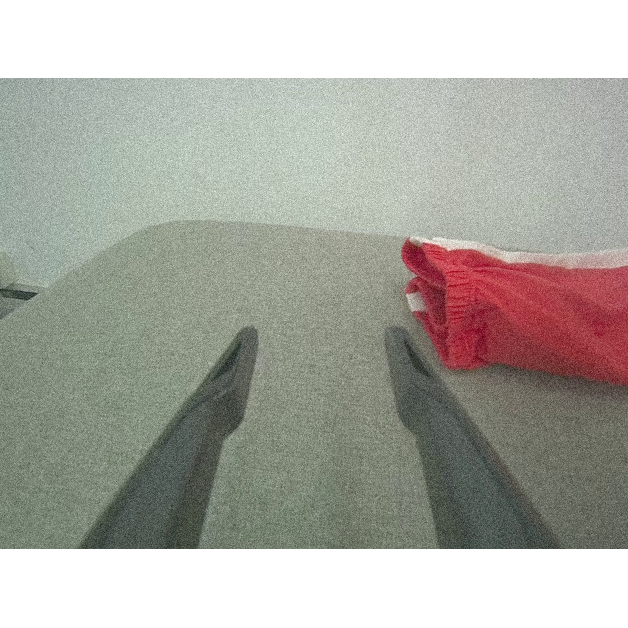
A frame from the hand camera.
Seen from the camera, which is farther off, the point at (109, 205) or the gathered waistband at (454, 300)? Farther: the point at (109, 205)
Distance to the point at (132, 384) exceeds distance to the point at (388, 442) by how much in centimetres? About 2.9 centimetres.
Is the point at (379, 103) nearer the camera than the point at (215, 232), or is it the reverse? Going with the point at (215, 232).
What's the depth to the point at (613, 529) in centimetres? Somewhere near 15.1 centimetres.
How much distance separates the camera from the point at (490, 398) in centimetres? Roughly 21.1 centimetres.
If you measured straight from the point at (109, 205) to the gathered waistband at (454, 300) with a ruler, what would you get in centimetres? That's roughly 74.8 centimetres.
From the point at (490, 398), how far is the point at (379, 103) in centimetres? They're about 52.7 centimetres apart.
